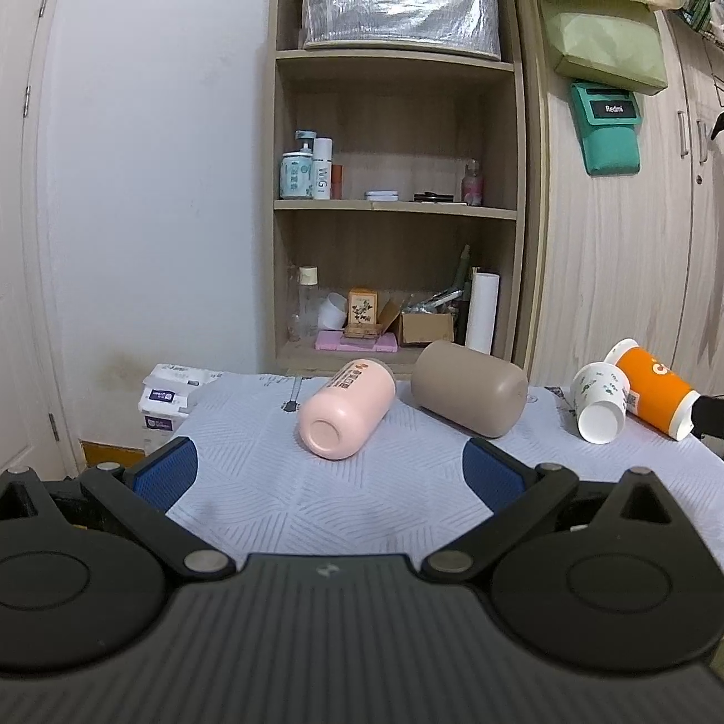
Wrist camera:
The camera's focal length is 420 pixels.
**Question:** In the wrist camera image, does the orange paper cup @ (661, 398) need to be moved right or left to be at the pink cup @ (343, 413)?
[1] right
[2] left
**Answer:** 2

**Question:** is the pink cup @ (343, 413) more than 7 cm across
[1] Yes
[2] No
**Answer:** 2

